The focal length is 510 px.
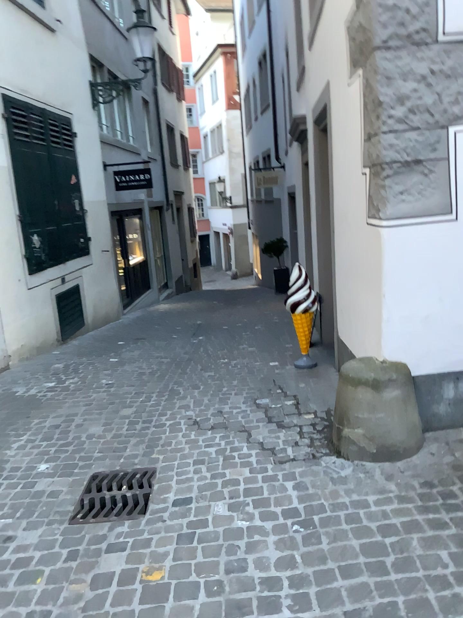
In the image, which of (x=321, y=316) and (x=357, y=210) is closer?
(x=357, y=210)

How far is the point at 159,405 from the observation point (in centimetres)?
382

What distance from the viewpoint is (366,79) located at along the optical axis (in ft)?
8.63

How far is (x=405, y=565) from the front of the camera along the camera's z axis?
1829mm

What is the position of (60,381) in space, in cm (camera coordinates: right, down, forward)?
(-153, 71, 463)

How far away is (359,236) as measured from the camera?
3.16m

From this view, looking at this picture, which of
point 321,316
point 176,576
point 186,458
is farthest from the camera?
point 321,316

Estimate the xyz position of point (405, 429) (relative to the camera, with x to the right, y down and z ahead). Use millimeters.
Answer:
(884, 645, 2605)

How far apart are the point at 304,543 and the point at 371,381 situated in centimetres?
91

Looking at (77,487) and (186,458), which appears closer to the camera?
(77,487)

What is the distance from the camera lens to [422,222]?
263 cm

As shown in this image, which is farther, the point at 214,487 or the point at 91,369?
the point at 91,369

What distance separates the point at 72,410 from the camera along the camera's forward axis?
387cm

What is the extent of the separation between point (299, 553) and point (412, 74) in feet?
7.31

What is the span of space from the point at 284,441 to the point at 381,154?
1.65 metres

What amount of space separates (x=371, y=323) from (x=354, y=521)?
42.7 inches

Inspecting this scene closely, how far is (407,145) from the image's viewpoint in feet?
8.46

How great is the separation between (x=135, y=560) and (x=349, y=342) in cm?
220

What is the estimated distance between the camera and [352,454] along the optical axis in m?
2.65

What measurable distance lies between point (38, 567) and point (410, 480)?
1.65 meters

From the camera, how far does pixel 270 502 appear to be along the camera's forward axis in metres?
2.34

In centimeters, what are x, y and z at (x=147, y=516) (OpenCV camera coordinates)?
(-39, 99, 239)

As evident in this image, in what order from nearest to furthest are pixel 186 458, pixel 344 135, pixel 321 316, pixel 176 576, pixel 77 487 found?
1. pixel 176 576
2. pixel 77 487
3. pixel 186 458
4. pixel 344 135
5. pixel 321 316
